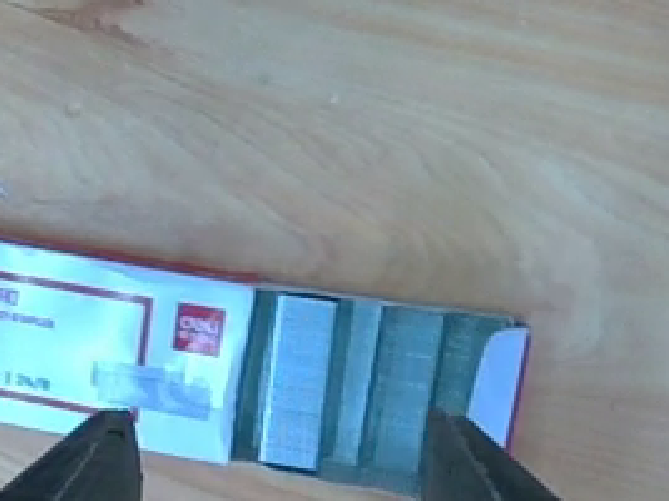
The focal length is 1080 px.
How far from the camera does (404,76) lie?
0.221 metres

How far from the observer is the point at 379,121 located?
0.729ft

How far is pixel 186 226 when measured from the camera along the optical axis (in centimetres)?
22.8

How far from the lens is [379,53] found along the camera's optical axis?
221mm

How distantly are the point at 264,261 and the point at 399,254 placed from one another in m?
0.028

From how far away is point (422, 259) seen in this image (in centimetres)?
22.4

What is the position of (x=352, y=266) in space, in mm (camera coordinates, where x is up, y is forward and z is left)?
(-4, 226, -3)

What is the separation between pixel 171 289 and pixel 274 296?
2.1cm

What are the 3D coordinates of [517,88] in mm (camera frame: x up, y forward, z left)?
(32, 219, -36)

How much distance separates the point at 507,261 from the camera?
0.729 feet

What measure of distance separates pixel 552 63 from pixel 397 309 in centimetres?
5.7

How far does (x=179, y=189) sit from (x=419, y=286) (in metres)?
0.055

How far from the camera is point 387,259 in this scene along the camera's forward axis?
225mm

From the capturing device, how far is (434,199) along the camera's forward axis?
0.730 feet

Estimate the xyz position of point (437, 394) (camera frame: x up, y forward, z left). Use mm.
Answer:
(-29, 219, -21)

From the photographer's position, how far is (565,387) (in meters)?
0.224
